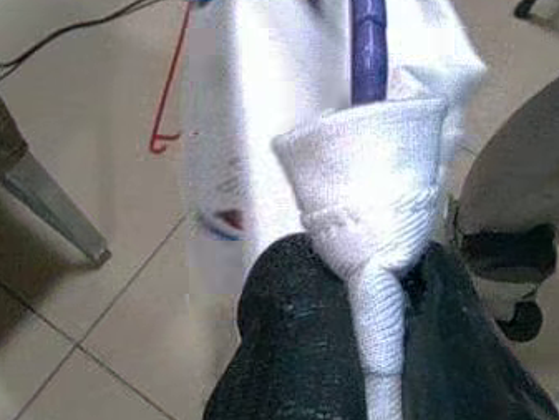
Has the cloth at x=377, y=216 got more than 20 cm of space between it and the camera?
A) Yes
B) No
B
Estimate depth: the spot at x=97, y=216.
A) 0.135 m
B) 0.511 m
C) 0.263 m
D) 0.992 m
D
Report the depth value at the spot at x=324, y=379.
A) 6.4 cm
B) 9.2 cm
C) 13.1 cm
A
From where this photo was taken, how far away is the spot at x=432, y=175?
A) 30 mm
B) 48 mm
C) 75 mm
C
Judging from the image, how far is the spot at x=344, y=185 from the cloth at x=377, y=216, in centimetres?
0.5 cm
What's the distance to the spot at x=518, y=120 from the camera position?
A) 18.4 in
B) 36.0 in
A
